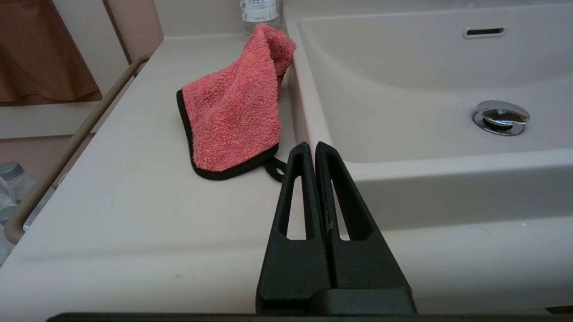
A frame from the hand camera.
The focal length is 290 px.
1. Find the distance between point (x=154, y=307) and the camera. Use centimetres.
18.0
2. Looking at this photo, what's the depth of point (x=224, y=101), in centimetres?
25.4
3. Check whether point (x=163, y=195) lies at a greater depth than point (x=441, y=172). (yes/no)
Yes
